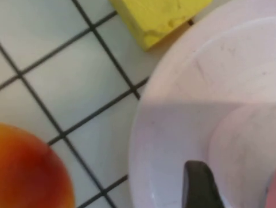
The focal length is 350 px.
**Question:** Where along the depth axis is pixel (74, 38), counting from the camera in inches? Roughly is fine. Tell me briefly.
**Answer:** Pixel (74, 38) appears at a camera distance of 9 in.

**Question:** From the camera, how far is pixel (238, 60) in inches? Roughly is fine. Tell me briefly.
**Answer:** Along the camera's viewing axis, pixel (238, 60) is 9 in out.

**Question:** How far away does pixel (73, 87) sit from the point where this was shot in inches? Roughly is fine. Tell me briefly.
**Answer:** The estimated depth of pixel (73, 87) from the camera is 9 in.

